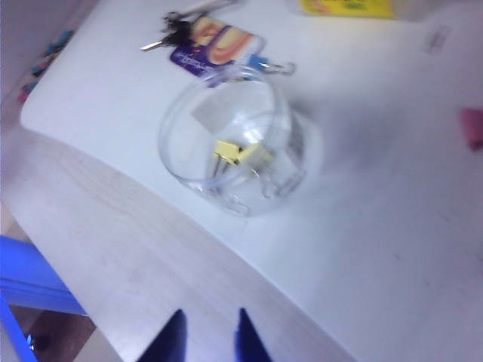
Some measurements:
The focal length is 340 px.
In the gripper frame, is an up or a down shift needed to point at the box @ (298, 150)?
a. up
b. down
b.
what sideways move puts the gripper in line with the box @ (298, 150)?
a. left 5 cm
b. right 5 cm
b.
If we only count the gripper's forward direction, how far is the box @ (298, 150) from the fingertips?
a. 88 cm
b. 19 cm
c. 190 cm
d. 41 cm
b.
